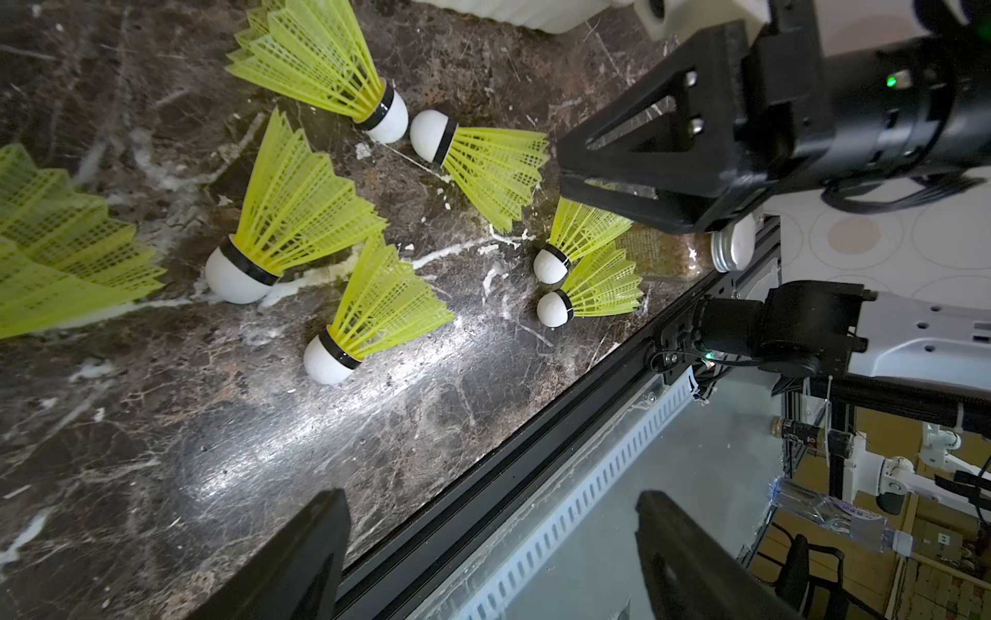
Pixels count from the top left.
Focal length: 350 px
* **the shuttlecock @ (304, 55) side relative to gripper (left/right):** left
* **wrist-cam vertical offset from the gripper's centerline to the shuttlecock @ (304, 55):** up 11.1 cm
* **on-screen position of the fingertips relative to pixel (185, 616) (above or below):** above
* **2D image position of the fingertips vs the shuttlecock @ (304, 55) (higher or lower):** lower
